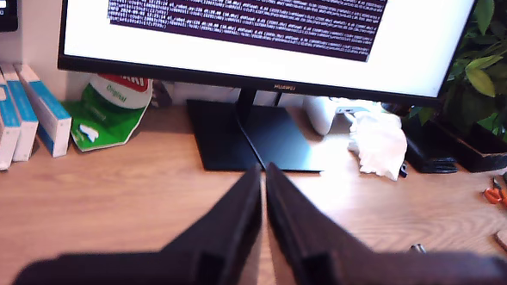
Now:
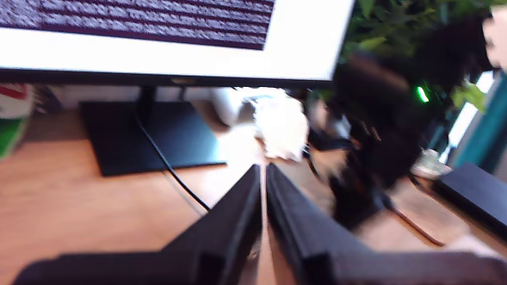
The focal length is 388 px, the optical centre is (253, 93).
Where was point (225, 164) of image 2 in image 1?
[318, 173]
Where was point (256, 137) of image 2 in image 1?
[349, 149]
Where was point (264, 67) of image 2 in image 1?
[365, 79]
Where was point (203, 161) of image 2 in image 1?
[295, 167]
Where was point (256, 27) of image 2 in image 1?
[362, 37]
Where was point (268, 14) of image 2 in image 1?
[375, 24]
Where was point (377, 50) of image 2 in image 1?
[491, 69]
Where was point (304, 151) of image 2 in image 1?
[400, 170]
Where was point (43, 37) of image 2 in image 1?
[166, 37]
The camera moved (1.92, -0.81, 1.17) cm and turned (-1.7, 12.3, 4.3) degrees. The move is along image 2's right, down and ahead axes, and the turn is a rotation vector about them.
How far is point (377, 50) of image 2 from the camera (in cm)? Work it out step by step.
Match in image 1: (491, 69)
Lens distortion: small
Without the rotation = (491, 69) rotated by (1.7, -12.3, -4.3) degrees = (386, 47)
Disparity in x = 386 - 377 = 9 px, too small to triangulate
Depth ~ 70.0 cm
